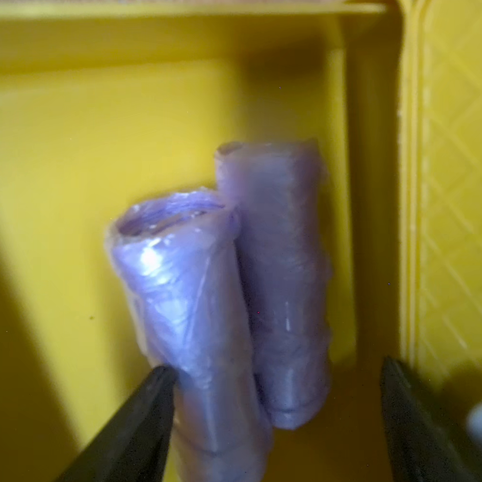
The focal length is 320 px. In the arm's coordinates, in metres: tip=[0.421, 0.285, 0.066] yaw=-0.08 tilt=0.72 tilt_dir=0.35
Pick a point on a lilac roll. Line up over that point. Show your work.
Lilac roll: pixel (169, 244)
Spot straight below the gripper: (250, 360)
Offset right in the picture ~ -0.023 m
Offset up in the picture ~ 0.040 m
Picture right, in the arm's axes = (cos(yaw), sin(yaw)) = (cos(-0.08), sin(-0.08)) = (0.997, -0.080)
Picture up, in the arm's axes = (-sin(yaw), cos(yaw)) = (0.080, 0.997)
Move = offset right * picture right + offset up * picture up = -0.023 * (0.997, -0.080) + 0.040 * (0.080, 0.997) = (-0.020, 0.042) m
Target = tip + move = (0.421, 0.285) + (-0.020, 0.042) = (0.401, 0.327) m
Distance to move = sqrt((-0.020)**2 + 0.042**2) = 0.047 m
Lined up before moving (within 0.02 m)? 0.047 >= 0.02, so no
